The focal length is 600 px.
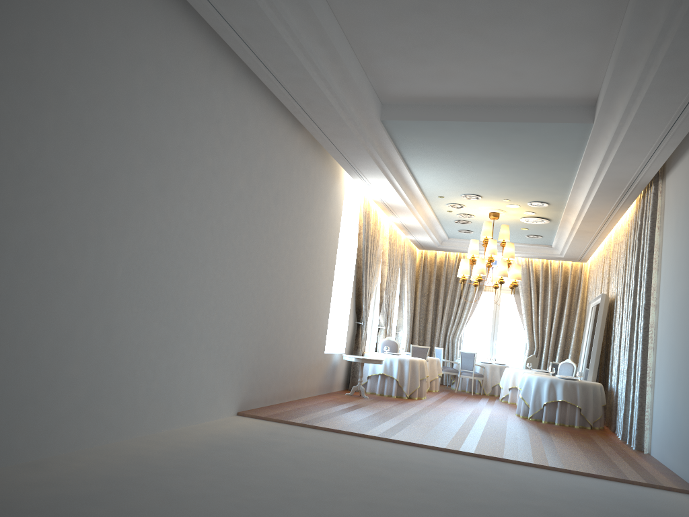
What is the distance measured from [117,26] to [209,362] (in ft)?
12.3

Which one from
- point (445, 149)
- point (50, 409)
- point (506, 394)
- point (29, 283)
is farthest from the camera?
point (506, 394)

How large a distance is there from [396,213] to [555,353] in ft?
23.9

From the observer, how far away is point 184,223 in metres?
6.21

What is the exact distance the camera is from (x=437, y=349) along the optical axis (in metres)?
16.8

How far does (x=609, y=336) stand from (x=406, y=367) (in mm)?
4226

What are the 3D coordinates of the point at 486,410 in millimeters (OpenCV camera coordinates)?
(2825, 3039, 11899)

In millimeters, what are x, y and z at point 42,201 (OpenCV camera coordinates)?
(-2213, -417, 4376)

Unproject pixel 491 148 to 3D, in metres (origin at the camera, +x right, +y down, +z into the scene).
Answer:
(2.31, -1.72, 9.36)

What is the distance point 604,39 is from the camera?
20.5ft

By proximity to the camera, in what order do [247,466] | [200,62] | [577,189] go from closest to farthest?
[247,466] → [200,62] → [577,189]

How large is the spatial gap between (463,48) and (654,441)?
6040 mm

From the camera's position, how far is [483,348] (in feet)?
80.3

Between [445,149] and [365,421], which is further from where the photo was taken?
[445,149]

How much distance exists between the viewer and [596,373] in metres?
12.0

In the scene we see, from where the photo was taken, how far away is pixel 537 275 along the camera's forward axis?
17933 mm

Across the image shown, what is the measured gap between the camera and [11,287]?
4175 millimetres

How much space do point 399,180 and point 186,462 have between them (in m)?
7.55

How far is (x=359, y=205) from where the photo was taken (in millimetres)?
12852

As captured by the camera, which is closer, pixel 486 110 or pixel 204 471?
pixel 204 471

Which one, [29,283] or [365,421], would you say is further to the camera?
[365,421]

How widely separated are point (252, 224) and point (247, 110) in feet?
4.71

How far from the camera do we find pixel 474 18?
6.17 m
